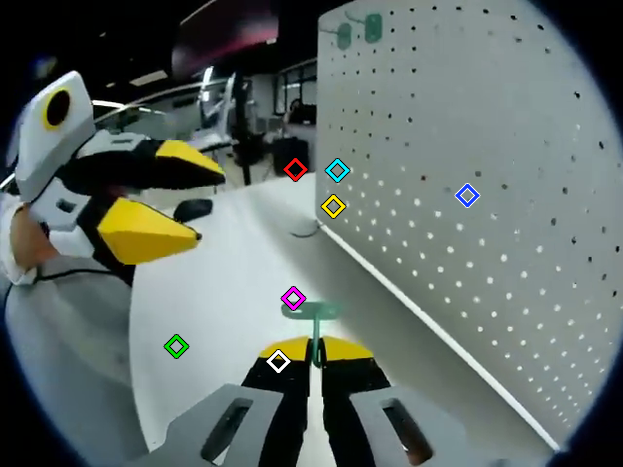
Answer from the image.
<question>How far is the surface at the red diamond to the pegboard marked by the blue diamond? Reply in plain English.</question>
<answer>The surface at the red diamond and the pegboard marked by the blue diamond are 100.7 inches apart.</answer>
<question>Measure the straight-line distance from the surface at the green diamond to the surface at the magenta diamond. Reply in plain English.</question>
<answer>The surface at the green diamond and the surface at the magenta diamond sit about 6.3 inches from each other.</answer>
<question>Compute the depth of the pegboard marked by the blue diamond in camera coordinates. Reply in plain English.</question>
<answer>The pegboard marked by the blue diamond lies at roughly 5.4 inches from the camera.</answer>
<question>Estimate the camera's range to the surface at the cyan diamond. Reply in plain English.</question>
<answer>Judging by eye, the surface at the cyan diamond is 11.2 inches from the camera.</answer>
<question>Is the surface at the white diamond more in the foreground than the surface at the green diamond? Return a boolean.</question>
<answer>true</answer>
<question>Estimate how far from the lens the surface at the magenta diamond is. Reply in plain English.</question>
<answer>The distance from the camera to the surface at the magenta diamond is 9.8 inches.</answer>
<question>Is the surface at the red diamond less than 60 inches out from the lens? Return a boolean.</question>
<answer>false</answer>
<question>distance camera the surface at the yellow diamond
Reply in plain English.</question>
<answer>The surface at the yellow diamond sits 12.7 inches from the camera.</answer>
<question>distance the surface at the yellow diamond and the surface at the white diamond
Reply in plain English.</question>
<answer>distance from the surface at the yellow diamond to the surface at the white diamond is roughly 10.6 inches</answer>
